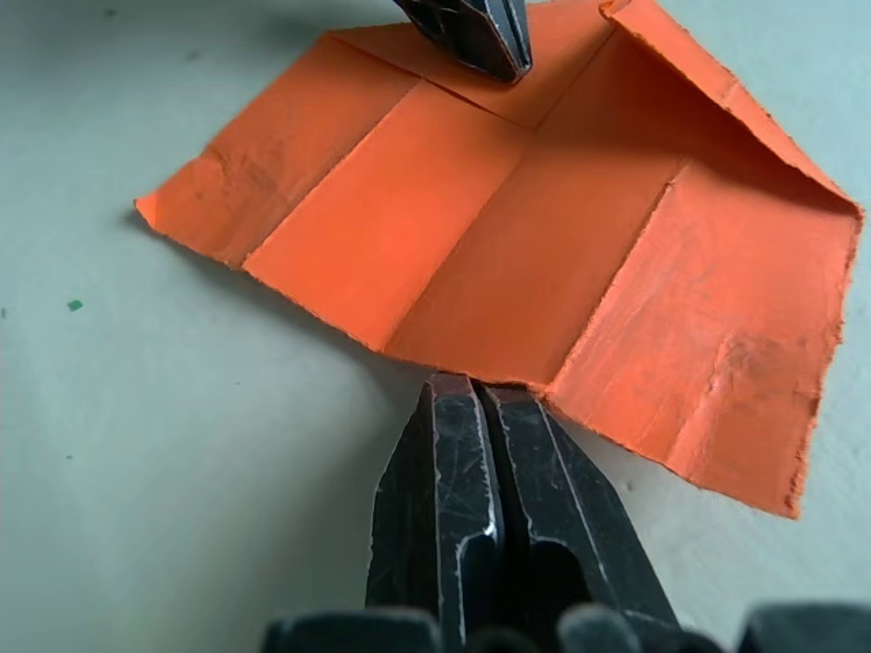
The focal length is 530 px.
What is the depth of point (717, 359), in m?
0.097
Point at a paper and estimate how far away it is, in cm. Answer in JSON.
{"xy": [603, 234], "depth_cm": 10.8}
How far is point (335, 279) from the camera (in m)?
0.114
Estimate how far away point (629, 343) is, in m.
0.097
